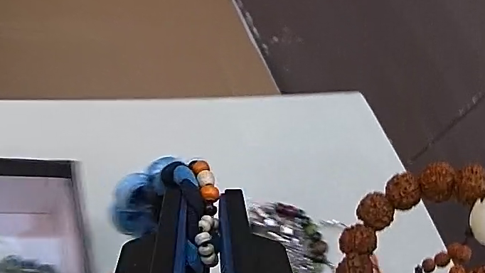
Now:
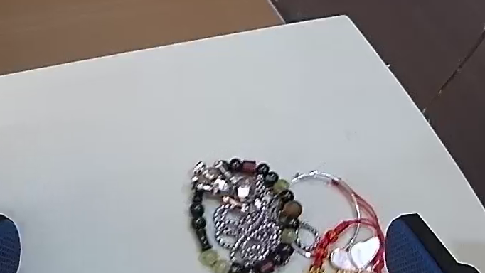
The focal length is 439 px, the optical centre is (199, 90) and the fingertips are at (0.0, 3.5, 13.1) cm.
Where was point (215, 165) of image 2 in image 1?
[266, 205]
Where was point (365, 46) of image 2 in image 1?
[376, 125]
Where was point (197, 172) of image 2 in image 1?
[251, 211]
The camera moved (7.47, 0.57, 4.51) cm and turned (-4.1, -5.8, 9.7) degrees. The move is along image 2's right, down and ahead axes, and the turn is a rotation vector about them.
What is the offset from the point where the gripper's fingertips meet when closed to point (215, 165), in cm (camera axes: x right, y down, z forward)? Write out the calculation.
Match in image 1: (266, 205)
Lens distortion: small
With the camera's turn undone = (266, 205) rotated by (4.1, 5.8, -9.7) degrees = (327, 158)
Parallax in x = 327 - 215 = 112 px
Pixels from centre = 327 - 199 = 128 px
Depth = (focal length * move right - pixels from centre * move ahead) / parallax = (439 * 7.47 - 128 * 4.51) / 112 = (3279.33 - 577.28) / 112 = 2702.05 / 112 = 24.1 cm
Right of the camera = (x - centre x) * depth / focal length = (215 - 199) * 24.1 / 439 = 0.9 cm
Down from the camera = (y - centre y) * depth / focal length = (165 - 90) * 24.1 / 439 = 4.1 cm
Offset = (right, down, depth) - fingertips = (0.9, 4.1, 24.1) - (0.0, 3.5, 13.1) = (0.9, 0.6, 11.0) cm
Between the fingers? no
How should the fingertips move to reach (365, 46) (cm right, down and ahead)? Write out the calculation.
Match in image 1: (376, 125)
Lens distortion: large, but it mostly cancels out here
With the camera's turn undone = (376, 125) rotated by (4.1, 5.8, -9.7) degrees = (431, 59)
Parallax in x = 431 - 365 = 66 px
Pixels from centre = 431 - 199 = 232 px
Depth = (focal length * move right - pixels from centre * move ahead) / parallax = (439 * 7.47 - 232 * 4.51) / 66 = (3279.33 - 1046.32) / 66 = 2233.01 / 66 = 33.8 cm
Right of the camera ≈ 13.5 cm
Down from the camera ≈ -3.6 cm
Offset = (right, down, depth) - fingertips = (13.5, -3.6, 33.8) - (0.0, 3.5, 13.1) = (13.5, -7.1, 20.7) cm
Between the fingers? no
